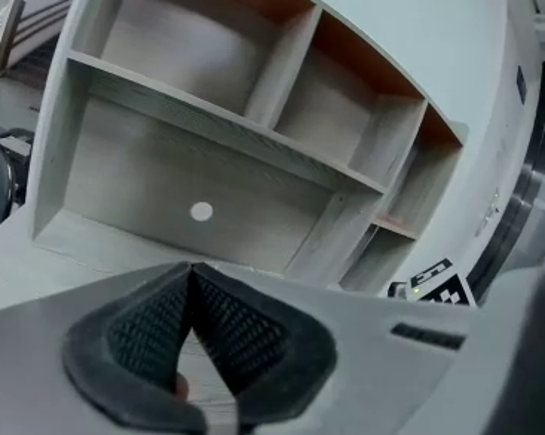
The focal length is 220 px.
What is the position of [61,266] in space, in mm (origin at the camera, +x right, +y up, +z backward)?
(-337, -109, -275)

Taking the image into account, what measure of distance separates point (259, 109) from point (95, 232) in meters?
0.421

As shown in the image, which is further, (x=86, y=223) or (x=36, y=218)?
(x=86, y=223)

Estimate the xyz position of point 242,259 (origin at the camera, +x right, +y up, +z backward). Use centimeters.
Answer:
(-7.6, -11.2, -61.6)

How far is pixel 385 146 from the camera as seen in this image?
0.502m

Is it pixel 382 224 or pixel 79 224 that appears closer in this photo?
pixel 79 224

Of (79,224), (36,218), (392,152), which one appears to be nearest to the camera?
(36,218)

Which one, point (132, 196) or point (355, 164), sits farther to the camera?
point (355, 164)

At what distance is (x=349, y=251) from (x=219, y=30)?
53.5cm

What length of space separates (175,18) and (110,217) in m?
0.448

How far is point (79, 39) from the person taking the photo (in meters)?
0.156

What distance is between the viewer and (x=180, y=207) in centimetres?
47.3

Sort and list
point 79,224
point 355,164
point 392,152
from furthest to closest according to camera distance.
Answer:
point 355,164 → point 392,152 → point 79,224

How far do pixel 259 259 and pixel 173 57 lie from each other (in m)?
0.536

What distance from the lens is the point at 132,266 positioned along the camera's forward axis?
0.390 metres

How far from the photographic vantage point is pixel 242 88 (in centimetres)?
39.0

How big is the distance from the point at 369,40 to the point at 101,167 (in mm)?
556

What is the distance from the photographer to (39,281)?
229 mm

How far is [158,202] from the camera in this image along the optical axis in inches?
17.58

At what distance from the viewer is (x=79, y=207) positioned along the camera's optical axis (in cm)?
37.5

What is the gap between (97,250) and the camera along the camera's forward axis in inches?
14.03

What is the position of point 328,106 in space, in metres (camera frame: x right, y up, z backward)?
(0.141, 0.242, -0.485)

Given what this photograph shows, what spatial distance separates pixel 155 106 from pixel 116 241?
0.994 feet
